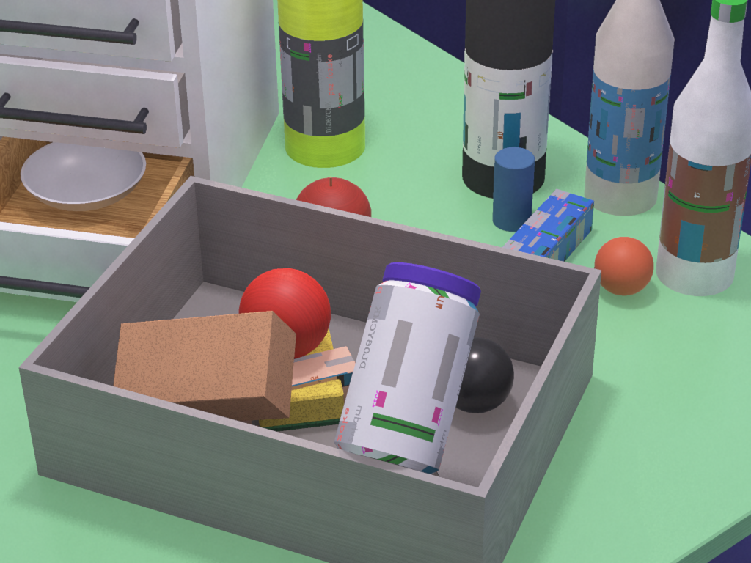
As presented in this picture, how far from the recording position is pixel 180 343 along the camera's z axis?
140.3cm

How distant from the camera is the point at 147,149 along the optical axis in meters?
1.658

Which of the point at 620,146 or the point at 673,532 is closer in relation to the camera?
the point at 673,532

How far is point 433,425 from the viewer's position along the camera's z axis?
1274 millimetres

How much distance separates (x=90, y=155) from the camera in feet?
5.819

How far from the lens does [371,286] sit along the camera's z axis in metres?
1.563

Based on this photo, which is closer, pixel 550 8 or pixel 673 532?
pixel 673 532

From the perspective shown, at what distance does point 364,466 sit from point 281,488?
0.286 feet

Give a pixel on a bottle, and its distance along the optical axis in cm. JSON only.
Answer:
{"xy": [708, 165], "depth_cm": 153.3}

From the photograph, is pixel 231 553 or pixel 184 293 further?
pixel 184 293

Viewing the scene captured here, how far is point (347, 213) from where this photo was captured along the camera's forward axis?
1.531 metres

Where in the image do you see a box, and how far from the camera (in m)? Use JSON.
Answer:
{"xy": [211, 363], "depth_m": 1.384}

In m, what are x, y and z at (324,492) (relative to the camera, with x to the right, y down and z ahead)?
(-0.039, 0.163, 1.305)

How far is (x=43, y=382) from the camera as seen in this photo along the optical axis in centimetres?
136.2

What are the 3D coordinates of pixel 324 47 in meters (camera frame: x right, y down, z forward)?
(-0.052, -0.239, 1.719)

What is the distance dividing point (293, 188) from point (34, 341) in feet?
1.127

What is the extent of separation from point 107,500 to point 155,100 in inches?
15.99

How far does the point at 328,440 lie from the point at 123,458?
7.32 inches

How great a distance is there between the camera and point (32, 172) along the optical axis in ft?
5.699
